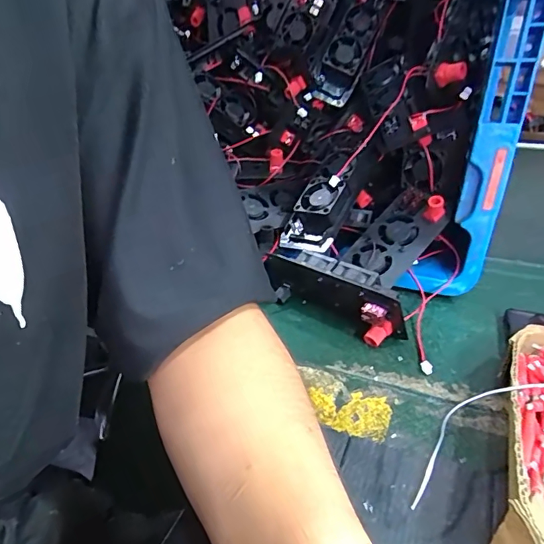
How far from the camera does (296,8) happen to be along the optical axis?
0.62 meters

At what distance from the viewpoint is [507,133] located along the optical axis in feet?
1.37

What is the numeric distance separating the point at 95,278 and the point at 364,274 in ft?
0.75

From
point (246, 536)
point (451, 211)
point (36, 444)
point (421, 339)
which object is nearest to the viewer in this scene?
point (246, 536)

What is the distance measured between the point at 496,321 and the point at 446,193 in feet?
0.45

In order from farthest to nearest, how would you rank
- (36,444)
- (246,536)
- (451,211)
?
(451,211) → (36,444) → (246,536)

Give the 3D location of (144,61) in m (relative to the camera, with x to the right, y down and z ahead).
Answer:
(-0.059, -0.095, 0.222)

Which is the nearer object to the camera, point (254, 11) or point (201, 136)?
point (201, 136)

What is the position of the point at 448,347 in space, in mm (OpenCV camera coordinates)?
(148, 66, 396)

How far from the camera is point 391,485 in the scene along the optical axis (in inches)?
9.98

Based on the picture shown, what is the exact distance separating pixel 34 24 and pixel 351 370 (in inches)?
11.31

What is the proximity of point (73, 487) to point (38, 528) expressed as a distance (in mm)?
60

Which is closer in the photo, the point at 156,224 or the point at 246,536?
the point at 246,536

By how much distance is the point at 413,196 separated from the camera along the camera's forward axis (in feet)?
1.59

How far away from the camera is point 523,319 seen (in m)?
0.41

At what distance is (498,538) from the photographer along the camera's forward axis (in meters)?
0.20

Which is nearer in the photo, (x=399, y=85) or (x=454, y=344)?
(x=454, y=344)

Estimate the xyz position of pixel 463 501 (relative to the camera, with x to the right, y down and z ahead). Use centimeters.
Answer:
(10.4, 12.6, 24.5)

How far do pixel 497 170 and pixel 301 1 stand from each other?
0.35 metres

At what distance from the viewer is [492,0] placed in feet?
1.73

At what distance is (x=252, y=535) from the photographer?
0.17 m

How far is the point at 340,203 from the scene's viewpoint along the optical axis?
47.0 centimetres

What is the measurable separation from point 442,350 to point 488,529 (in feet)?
0.58
